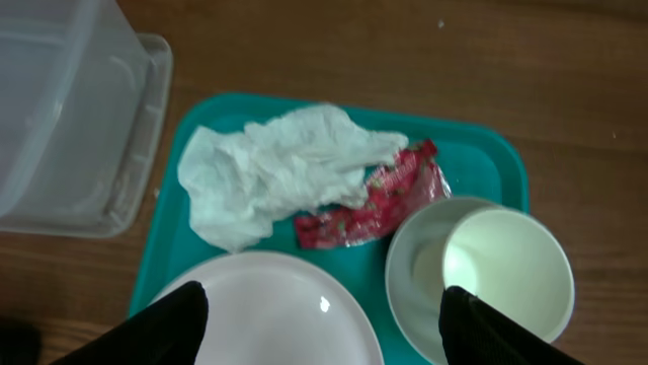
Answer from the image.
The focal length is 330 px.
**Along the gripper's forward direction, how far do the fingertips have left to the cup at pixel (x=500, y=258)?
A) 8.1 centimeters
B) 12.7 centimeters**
A) 8.1 centimeters

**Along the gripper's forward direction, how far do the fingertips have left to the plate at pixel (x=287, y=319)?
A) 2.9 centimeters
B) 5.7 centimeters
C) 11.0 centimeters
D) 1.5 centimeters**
C) 11.0 centimeters

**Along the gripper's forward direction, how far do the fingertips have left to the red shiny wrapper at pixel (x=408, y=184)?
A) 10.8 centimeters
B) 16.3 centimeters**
B) 16.3 centimeters

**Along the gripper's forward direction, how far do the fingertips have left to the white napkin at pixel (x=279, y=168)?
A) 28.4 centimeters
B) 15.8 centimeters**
B) 15.8 centimeters

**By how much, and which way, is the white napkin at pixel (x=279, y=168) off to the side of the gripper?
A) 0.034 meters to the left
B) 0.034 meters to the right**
A) 0.034 meters to the left

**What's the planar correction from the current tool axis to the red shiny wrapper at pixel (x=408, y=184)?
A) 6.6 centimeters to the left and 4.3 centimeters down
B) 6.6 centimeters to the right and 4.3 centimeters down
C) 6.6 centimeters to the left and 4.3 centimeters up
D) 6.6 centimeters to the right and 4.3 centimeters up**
B) 6.6 centimeters to the right and 4.3 centimeters down

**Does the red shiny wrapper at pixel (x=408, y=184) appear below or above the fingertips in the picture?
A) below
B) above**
B) above

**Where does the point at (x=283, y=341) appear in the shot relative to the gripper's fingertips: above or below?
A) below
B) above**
A) below

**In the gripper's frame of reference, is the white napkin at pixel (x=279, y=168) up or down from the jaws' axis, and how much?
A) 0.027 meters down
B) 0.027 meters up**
A) 0.027 meters down

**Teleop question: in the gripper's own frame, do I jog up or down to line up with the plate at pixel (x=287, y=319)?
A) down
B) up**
A) down

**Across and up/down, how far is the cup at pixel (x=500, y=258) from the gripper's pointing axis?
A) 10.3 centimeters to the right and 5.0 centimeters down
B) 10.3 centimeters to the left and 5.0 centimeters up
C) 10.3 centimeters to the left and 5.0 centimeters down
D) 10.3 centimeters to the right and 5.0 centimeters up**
A) 10.3 centimeters to the right and 5.0 centimeters down

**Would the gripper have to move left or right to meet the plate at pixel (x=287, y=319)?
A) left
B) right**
A) left

